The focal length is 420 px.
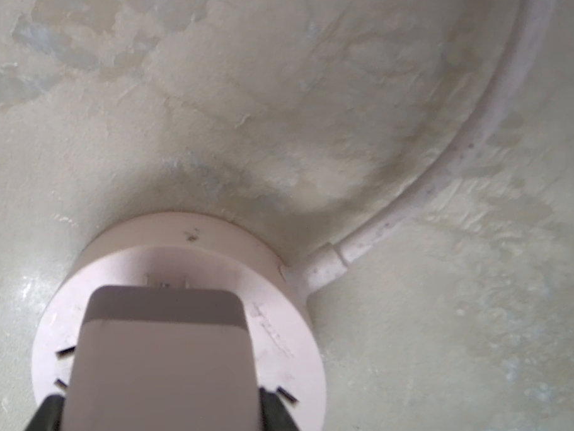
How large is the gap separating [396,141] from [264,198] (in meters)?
0.046

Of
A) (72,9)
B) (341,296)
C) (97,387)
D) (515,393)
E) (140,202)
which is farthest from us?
(515,393)

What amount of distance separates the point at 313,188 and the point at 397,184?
27mm

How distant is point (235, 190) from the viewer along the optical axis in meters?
0.154

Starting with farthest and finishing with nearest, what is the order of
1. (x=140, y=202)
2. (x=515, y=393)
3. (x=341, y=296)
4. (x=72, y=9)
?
1. (x=515, y=393)
2. (x=341, y=296)
3. (x=140, y=202)
4. (x=72, y=9)

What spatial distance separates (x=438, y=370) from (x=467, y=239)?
0.049 m

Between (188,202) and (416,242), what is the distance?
8.1 centimetres

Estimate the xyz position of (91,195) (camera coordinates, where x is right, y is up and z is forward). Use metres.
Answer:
(-0.072, 0.007, 0.147)

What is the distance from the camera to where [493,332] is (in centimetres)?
18.4

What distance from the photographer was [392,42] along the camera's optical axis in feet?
0.482

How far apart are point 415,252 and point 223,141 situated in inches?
3.00

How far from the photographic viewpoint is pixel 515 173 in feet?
0.546

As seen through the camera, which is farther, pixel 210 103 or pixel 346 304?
pixel 346 304

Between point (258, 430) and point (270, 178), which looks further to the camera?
point (270, 178)

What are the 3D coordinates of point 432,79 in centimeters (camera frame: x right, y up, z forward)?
(4.3, 4.1, 15.3)

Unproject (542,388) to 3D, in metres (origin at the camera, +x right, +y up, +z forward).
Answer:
(0.087, -0.057, 0.194)

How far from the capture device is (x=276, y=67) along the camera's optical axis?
14.4cm

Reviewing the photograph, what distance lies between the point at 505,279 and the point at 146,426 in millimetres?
140

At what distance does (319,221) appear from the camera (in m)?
0.162

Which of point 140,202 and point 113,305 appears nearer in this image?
point 113,305

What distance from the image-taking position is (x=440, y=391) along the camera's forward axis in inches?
7.48

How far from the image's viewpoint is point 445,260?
0.173 metres

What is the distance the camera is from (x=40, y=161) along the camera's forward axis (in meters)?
0.140
